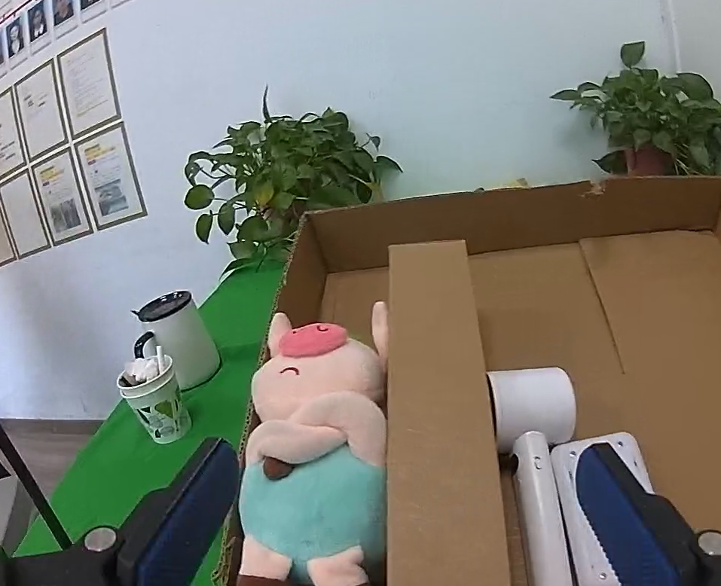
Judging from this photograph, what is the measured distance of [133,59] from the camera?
1122 millimetres

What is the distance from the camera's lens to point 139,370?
444mm

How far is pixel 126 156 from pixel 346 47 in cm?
73.4

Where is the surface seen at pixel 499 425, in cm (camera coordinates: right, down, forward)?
(8.2, 7.9, 25.7)

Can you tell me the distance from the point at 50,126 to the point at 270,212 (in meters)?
1.03

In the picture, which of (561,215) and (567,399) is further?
(561,215)

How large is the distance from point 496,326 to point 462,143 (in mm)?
842

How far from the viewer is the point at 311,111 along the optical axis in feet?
3.67

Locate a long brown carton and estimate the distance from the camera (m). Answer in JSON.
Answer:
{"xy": [440, 426], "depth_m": 0.235}

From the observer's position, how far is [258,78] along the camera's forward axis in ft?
3.62

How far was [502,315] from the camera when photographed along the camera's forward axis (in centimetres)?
37.7

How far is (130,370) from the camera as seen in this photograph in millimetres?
449

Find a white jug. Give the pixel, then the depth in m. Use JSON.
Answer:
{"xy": [176, 336], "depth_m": 0.520}

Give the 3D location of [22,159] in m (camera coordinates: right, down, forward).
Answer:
(-1.252, -0.494, 1.301)

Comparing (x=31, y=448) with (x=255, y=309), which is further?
(x=31, y=448)

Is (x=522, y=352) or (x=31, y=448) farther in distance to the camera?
(x=31, y=448)

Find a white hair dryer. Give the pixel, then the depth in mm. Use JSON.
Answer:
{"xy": [534, 441], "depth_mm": 248}

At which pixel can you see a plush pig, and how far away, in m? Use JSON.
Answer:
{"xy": [312, 441], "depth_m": 0.228}

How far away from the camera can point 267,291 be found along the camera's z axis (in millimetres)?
786

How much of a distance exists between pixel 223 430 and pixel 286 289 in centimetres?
17.9

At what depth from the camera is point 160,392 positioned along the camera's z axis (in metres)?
0.43

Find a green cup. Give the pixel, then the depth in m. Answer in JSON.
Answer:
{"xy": [157, 404], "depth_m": 0.426}
